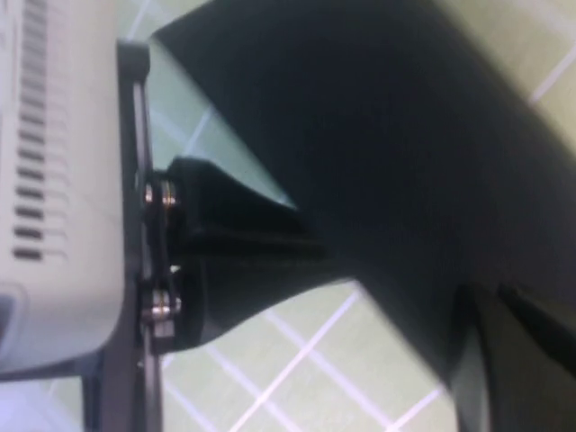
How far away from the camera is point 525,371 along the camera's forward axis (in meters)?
0.080

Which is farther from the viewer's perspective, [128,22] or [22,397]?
[22,397]

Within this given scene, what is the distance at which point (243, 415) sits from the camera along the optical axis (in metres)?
0.263

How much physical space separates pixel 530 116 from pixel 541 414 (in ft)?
0.405

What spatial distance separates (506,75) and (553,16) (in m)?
0.021

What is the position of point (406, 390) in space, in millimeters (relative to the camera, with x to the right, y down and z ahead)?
(48, 65, 220)

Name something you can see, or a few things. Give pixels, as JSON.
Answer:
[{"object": "grey ribbed block", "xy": [54, 180]}, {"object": "dark lid", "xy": [405, 172]}]

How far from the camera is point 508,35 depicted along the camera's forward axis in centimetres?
17.5

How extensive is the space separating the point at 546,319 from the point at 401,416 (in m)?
0.145

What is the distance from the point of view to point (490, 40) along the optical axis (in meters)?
0.178

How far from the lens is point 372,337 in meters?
0.221

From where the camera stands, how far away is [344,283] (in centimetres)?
22.0

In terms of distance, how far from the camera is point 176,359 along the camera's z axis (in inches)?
10.85

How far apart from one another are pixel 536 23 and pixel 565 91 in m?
0.023

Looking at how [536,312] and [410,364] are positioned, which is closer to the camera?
[536,312]

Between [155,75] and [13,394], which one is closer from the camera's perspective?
[155,75]

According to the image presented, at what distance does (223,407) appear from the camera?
0.881 ft

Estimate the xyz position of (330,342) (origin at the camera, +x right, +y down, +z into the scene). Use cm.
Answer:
(1.9, 4.9, 23.1)
